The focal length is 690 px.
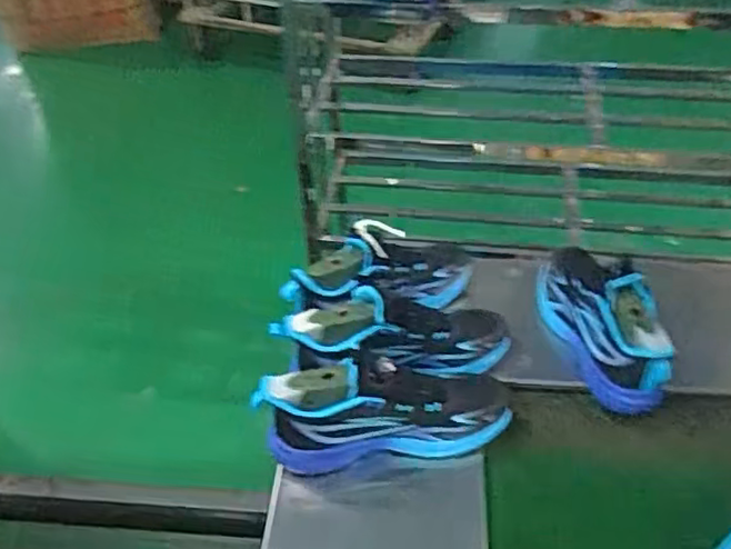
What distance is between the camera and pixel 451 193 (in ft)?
4.809

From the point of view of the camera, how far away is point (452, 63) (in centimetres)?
137.1

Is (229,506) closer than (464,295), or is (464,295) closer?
(464,295)

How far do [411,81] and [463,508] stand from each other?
81.8cm

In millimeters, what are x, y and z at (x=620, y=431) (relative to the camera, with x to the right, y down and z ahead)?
(330, 203, 889)

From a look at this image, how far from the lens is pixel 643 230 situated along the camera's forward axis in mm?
1353

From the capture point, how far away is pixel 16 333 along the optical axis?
2.496m

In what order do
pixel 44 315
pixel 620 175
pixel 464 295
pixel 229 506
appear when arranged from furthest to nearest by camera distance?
pixel 44 315 > pixel 620 175 > pixel 229 506 > pixel 464 295

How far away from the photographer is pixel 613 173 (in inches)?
58.21

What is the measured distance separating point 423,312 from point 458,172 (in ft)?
2.319

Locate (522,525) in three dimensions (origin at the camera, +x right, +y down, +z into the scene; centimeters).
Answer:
(19.3, 30.8, 84.5)

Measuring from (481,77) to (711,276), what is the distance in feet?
1.872

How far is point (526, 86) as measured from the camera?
4.299ft

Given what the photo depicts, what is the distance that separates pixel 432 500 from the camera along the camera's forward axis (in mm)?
864

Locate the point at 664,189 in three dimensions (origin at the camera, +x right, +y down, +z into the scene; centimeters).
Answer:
(63.1, -17.9, 145.0)

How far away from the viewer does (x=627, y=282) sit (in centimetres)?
84.1

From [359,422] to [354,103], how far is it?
27.06 inches

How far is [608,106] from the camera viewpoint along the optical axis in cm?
125.4

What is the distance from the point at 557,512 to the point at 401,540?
196mm

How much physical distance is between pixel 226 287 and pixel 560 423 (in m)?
1.415

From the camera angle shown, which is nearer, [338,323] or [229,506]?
[338,323]

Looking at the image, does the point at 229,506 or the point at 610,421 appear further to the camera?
the point at 229,506

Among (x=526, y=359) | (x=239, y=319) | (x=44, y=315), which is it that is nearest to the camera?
(x=526, y=359)
